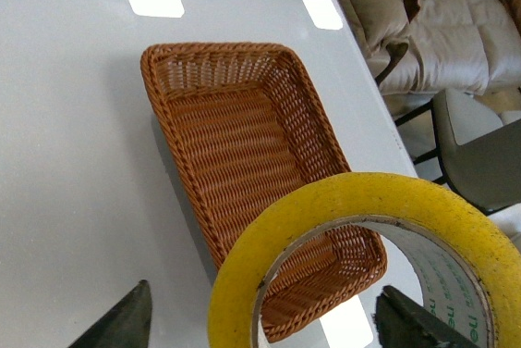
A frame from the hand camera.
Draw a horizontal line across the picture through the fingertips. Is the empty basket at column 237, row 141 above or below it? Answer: Above.
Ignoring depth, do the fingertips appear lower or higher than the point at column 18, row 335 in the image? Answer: Higher.
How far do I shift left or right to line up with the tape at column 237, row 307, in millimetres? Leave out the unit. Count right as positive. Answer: -6
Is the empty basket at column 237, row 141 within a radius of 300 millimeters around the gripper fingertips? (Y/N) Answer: N.
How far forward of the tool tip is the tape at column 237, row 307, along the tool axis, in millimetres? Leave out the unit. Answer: 8
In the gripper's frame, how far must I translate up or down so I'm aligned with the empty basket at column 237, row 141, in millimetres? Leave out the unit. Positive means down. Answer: 83
